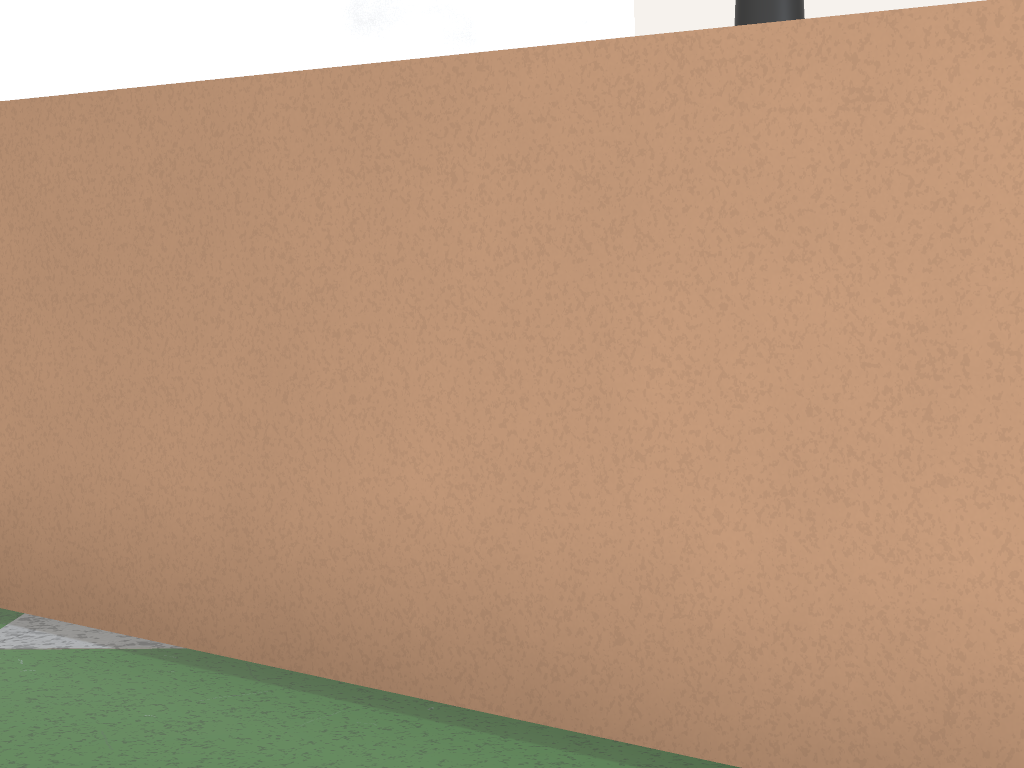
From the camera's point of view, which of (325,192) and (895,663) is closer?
(895,663)

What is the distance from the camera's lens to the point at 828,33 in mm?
335

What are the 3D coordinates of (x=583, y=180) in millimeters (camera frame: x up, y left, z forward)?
(35, -12, 374)

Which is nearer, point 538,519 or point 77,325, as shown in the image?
point 538,519

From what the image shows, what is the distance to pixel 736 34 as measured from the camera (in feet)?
1.142

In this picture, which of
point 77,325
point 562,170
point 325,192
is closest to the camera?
point 562,170

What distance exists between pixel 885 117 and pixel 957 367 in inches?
1.55

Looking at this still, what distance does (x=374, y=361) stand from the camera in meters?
0.417

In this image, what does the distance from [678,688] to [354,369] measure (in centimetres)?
9.7

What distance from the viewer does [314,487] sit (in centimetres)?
43.3

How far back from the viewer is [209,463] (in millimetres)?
457

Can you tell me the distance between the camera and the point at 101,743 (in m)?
0.381

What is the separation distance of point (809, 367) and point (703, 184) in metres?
0.036

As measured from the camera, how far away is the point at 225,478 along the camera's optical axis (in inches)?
17.86

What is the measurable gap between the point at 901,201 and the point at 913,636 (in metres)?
0.066

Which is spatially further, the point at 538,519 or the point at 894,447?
the point at 538,519

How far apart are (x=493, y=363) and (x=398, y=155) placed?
4.6cm

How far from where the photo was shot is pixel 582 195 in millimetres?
375

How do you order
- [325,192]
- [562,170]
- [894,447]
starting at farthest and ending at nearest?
[325,192]
[562,170]
[894,447]

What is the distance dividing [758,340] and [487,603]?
0.081 m

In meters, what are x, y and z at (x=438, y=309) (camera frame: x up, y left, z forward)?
(0.014, 0.014, 0.403)

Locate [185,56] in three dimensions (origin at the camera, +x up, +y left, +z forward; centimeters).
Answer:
(17.6, 17.6, 117.4)

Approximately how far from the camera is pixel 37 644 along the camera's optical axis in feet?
1.556
